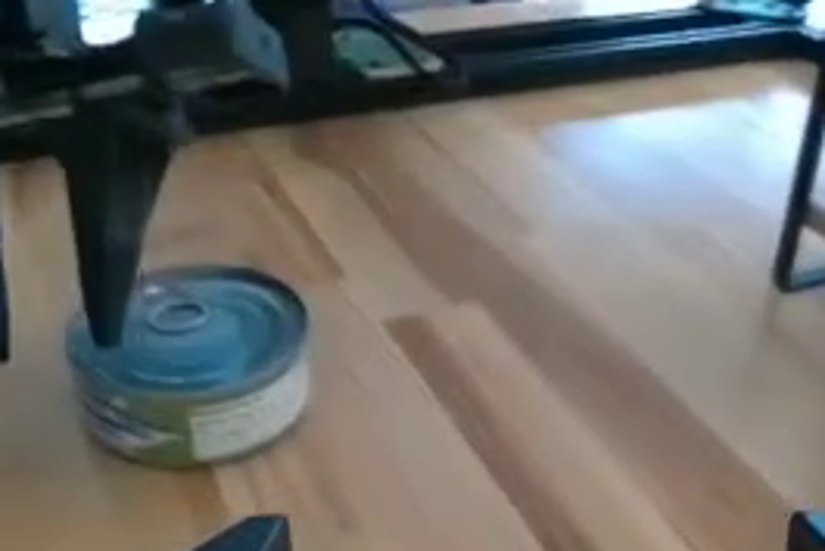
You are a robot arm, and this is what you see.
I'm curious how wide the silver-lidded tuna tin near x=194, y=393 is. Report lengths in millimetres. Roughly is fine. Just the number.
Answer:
78
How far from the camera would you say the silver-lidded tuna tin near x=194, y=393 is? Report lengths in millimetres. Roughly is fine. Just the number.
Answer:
331
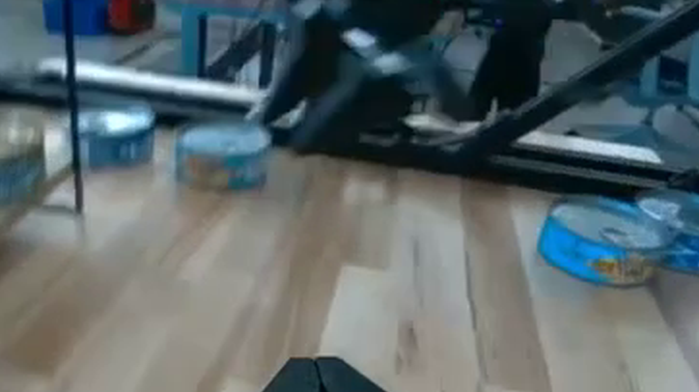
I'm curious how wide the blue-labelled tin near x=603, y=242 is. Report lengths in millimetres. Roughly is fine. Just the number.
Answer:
81
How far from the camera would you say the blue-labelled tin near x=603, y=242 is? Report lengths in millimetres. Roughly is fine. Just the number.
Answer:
443
